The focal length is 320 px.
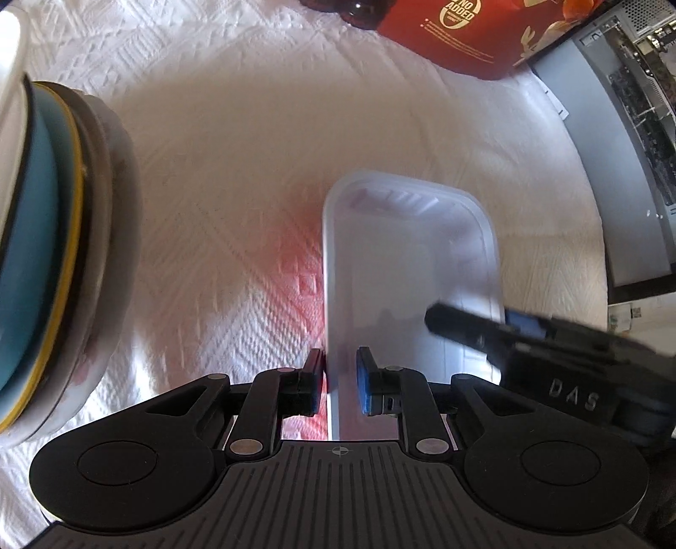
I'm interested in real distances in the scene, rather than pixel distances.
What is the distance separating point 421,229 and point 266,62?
0.552ft

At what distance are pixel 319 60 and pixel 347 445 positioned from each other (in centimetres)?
25.9

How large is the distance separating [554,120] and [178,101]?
0.413 meters

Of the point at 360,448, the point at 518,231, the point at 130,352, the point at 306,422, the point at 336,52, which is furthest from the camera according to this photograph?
the point at 518,231

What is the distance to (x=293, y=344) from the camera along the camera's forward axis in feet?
0.563

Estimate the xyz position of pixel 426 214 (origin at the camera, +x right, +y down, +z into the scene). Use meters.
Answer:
(0.053, -0.038, 0.180)

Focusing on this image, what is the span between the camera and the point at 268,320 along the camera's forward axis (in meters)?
0.168

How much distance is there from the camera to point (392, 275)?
182 mm

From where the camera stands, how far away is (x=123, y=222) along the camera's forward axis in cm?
10.1

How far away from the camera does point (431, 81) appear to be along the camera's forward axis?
25.4 centimetres

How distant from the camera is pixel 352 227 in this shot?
184 mm

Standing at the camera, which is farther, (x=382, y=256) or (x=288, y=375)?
(x=382, y=256)

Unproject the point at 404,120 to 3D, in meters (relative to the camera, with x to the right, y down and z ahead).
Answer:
(0.054, -0.129, 0.230)

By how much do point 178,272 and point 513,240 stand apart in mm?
264

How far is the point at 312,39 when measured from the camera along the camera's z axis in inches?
8.33

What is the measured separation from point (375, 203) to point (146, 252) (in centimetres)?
13.0

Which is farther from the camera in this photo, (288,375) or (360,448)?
(288,375)

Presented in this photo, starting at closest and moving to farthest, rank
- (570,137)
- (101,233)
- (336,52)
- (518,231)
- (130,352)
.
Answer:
(101,233), (130,352), (336,52), (518,231), (570,137)

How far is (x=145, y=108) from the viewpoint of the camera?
15.6 centimetres

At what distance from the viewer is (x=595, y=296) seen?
0.913 feet

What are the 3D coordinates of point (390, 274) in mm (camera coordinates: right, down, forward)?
(31, -3, 182)
